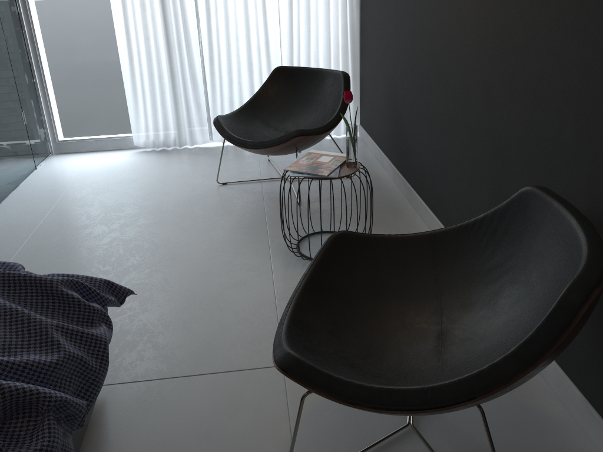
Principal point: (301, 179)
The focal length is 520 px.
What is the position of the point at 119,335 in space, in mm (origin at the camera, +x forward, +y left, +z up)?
(2024, 709, -608)

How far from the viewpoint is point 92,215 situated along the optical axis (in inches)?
121

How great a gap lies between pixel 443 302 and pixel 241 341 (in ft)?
2.61

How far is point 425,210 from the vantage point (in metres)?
2.80

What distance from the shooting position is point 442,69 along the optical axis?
2.43 meters

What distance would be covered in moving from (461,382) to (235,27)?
337 centimetres

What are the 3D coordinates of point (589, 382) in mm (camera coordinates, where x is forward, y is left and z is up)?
(1499, -829, -584)

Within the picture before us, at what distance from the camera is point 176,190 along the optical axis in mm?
3381

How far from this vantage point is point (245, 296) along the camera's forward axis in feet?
7.34

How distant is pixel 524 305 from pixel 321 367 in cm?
58

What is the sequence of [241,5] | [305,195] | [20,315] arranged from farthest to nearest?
[241,5]
[305,195]
[20,315]

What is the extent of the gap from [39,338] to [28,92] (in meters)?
3.20

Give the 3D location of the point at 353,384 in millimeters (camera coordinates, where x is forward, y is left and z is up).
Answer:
(1141, -113, -450)

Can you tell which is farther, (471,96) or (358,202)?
(358,202)

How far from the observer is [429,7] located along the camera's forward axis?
2.54 meters

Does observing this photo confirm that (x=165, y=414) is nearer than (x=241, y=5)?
Yes

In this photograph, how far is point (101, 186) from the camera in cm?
351

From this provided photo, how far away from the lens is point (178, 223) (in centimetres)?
293

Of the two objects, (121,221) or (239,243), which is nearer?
(239,243)

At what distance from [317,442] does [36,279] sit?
0.91 meters

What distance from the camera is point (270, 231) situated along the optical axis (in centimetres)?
280

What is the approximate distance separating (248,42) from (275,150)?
1.30 m

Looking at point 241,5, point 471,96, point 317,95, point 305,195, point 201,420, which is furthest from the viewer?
point 241,5
